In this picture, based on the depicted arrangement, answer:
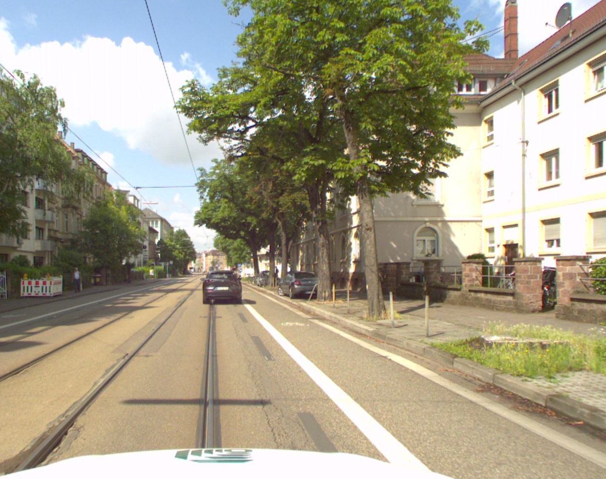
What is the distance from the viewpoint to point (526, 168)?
25396mm

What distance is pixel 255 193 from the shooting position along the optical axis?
3457 centimetres

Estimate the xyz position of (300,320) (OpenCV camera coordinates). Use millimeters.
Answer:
(-219, 2552, 15301)

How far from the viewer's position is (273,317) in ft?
52.3

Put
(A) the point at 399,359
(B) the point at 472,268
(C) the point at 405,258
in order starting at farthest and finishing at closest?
(C) the point at 405,258 > (B) the point at 472,268 > (A) the point at 399,359

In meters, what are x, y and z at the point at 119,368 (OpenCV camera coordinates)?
(-2.90, 2.00, 6.96)

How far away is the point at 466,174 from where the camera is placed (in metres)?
28.8

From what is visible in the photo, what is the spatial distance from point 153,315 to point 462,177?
64.7 ft

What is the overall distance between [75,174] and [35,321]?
56.2 ft

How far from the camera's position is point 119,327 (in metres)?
12.0

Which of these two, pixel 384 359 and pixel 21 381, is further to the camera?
pixel 384 359

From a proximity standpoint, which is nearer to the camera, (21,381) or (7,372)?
(21,381)

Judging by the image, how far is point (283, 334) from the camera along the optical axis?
37.3 ft

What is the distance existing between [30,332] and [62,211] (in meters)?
44.4

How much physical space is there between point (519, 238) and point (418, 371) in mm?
20075

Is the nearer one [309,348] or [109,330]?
[309,348]

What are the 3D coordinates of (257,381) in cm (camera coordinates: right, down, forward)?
(-66, 195, 648)

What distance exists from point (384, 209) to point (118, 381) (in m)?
22.9

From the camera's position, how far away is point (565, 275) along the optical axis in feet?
44.6

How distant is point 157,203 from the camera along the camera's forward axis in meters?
49.2

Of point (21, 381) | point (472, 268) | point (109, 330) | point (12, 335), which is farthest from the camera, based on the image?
point (472, 268)

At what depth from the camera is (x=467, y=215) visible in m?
28.7

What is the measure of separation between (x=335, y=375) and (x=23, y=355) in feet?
18.3
